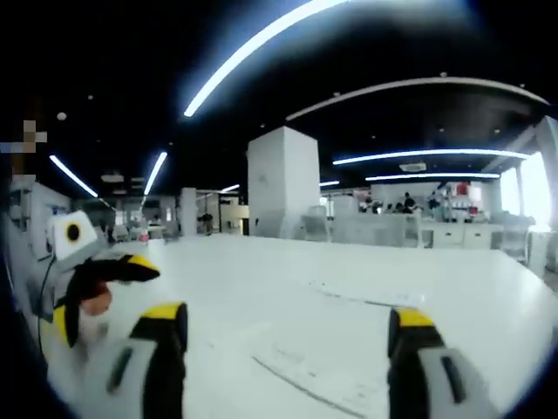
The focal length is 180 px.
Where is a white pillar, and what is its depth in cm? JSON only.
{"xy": [283, 161], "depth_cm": 264.9}
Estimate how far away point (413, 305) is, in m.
0.252
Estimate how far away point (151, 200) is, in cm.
420.6
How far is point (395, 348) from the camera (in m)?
0.062
